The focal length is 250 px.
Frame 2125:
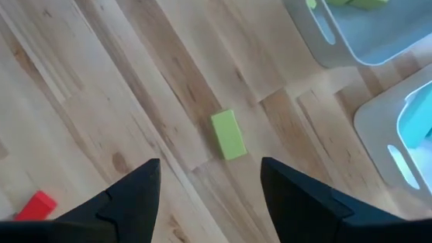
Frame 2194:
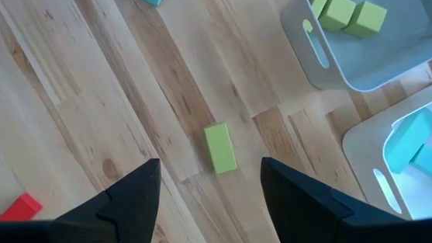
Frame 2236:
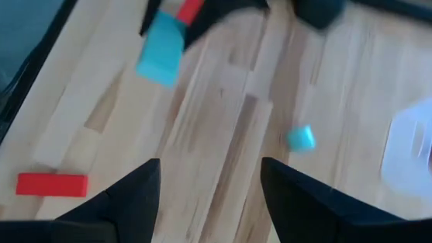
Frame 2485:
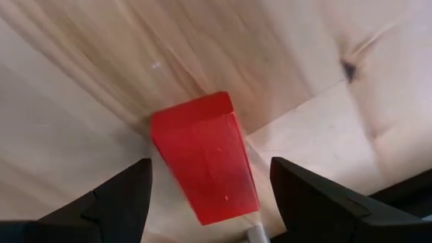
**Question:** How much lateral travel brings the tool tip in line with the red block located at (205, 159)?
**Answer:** 0.005 meters to the left

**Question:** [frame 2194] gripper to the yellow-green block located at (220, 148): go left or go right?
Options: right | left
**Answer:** right

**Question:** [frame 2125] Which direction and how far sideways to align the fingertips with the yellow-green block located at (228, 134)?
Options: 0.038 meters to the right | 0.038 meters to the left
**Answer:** 0.038 meters to the right

